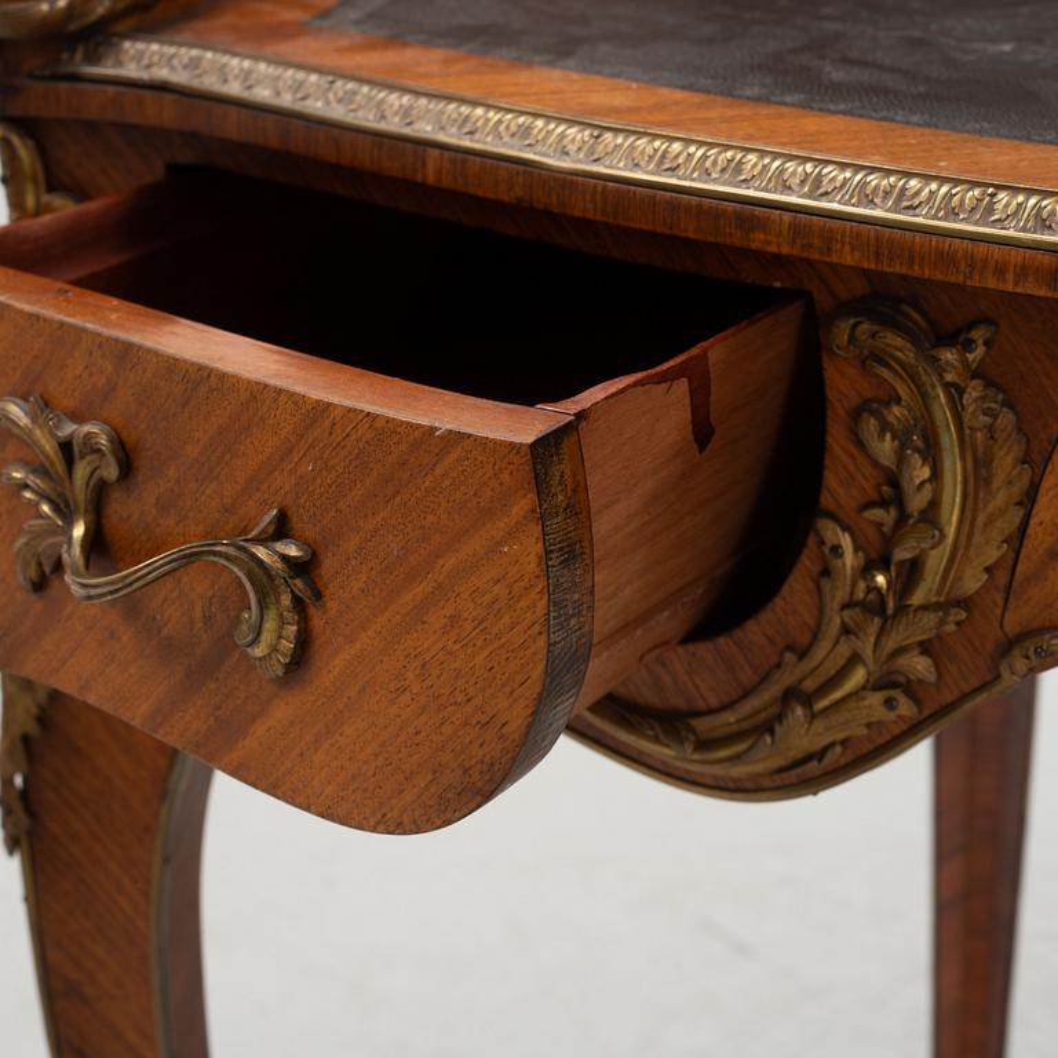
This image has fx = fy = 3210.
Question: Does the gilt bronze acanthus ornament at (x=883, y=590) have a width larger than 10 cm? (yes/no)
Answer: no

Question: What's the z-distance of the gilt bronze acanthus ornament at (x=883, y=590) from the camera (centimetres)?
Answer: Somewhere near 100.1 cm.

